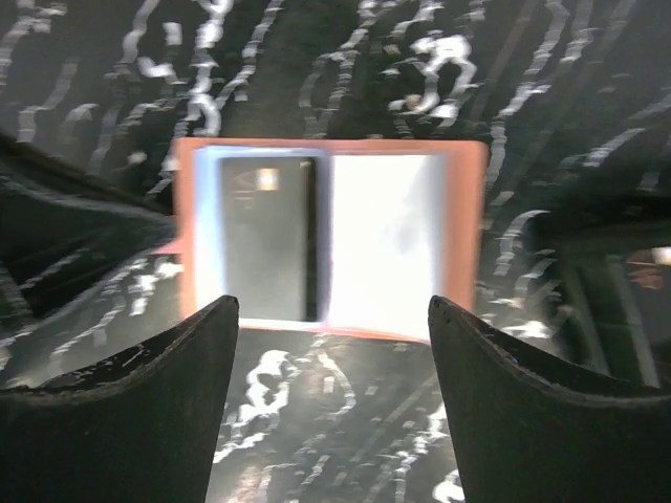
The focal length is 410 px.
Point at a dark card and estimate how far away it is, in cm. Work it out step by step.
Location: (268, 191)
Edges: (269, 157), (269, 319)
Size in pixels = 319 - 157 = 162 px
Physical size ≈ 8.6 cm
Depth = focal length * physical size / size in pixels = 410 * 8.6 / 162 = 21.8 cm
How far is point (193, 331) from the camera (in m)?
0.110
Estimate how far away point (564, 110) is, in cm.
20.2
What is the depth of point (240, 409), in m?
0.248
